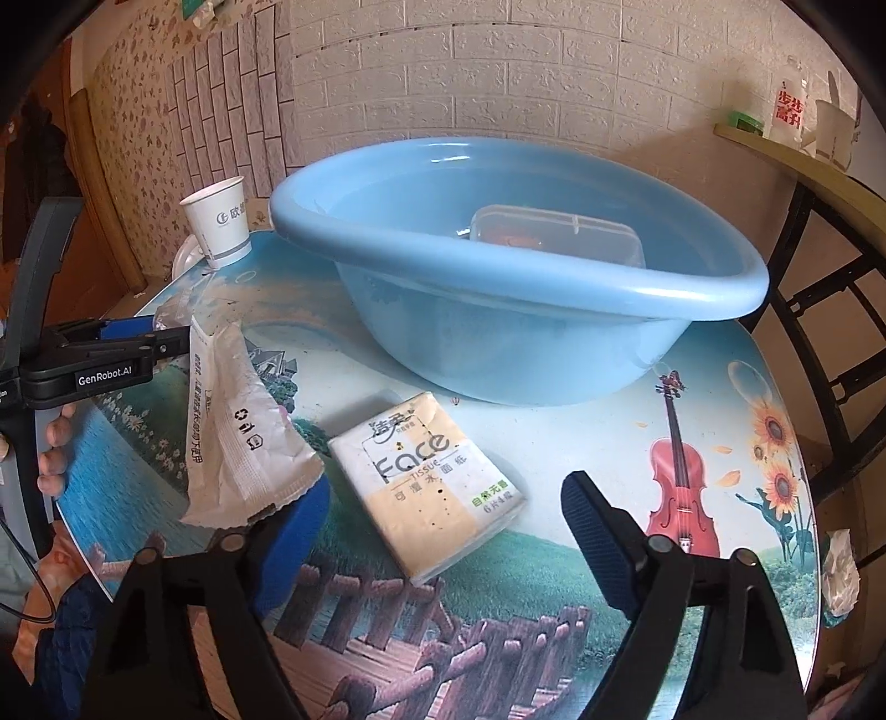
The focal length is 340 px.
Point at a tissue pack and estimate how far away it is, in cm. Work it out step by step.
Position in the image: (426, 482)
Opposite edges: (370, 515), (481, 449)
Apparent size = √((481 - 370)² + (515 - 449)²) = 129 px
True size ≈ 4.5 cm
Depth = focal length · true size / apparent size = 340 · 4.5 / 129 = 11.9 cm
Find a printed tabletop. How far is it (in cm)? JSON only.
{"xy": [555, 454], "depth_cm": 14.2}
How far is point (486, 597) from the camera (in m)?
0.102
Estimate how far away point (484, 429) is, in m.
0.152
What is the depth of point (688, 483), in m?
0.127
